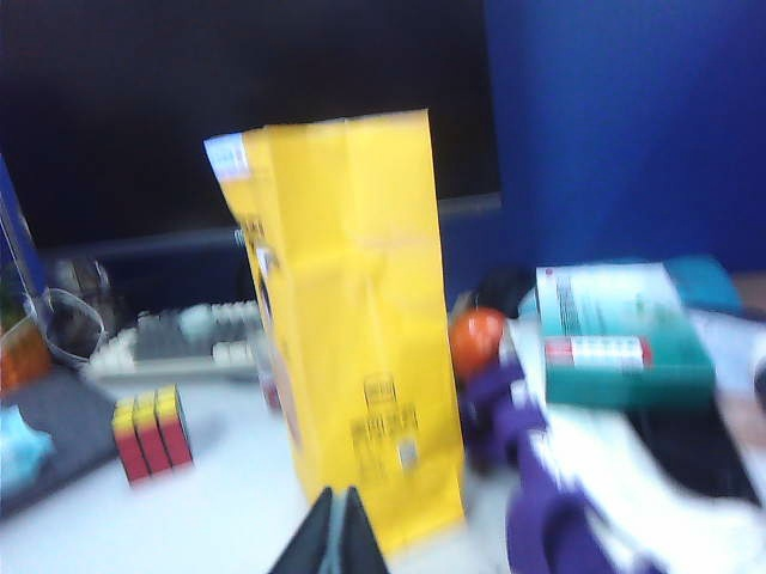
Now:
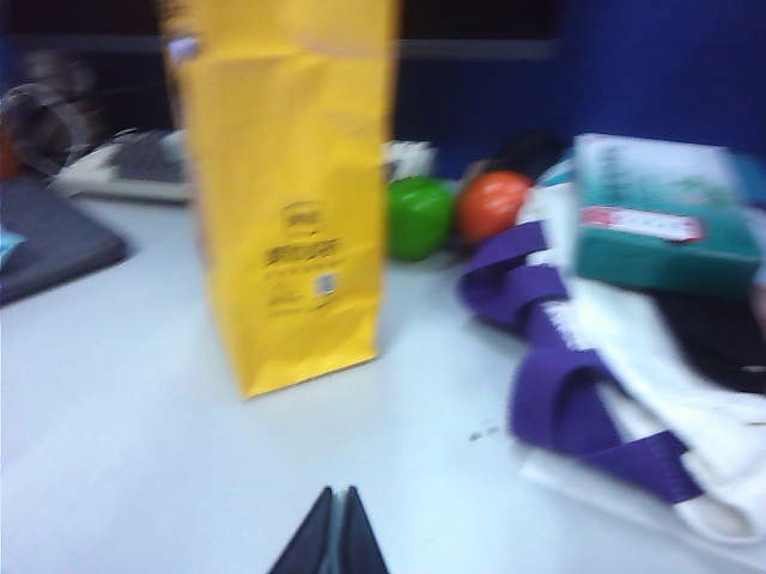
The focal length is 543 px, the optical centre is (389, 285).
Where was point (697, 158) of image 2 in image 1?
[646, 276]
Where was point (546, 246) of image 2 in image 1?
[525, 378]
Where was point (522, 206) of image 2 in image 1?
[501, 338]
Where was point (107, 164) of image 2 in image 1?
[132, 346]
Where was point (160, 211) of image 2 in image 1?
[180, 383]
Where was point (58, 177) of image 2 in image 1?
[89, 363]
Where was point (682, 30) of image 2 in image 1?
[620, 158]
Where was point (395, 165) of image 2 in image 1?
hidden
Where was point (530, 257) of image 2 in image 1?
[514, 390]
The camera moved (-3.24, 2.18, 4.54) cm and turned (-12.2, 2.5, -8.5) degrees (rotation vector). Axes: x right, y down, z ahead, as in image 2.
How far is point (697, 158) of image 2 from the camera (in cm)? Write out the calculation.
In image 1: (646, 276)
Lens distortion: small
Corrected for the turn = (646, 276) rotated by (12.2, -2.5, 8.5) degrees = (629, 197)
Disparity in x = 629 - 697 = -68 px
Pixels from centre = 629 - 389 = 240 px
Depth = (focal length * move right - pixels from centre * move ahead) / disparity = (543 * (-3.24) - 240 * 4.54) / (-68) = (-1759.32 - 1089.6) / (-68) = -2848.92 / (-68) = 41.9 cm
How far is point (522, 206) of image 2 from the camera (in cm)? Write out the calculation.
In image 1: (501, 338)
Lens distortion: small
Corrected for the turn = (501, 338) rotated by (12.2, -2.5, 8.5) degrees = (476, 237)
Disparity in x = 476 - 522 = -46 px
Pixels from centre = 476 - 389 = 87 px
Depth = (focal length * move right - pixels from centre * move ahead) / disparity = (543 * (-3.24) - 87 * 4.54) / (-46) = (-1759.32 - 394.98) / (-46) = -2154.3 / (-46) = 46.8 cm
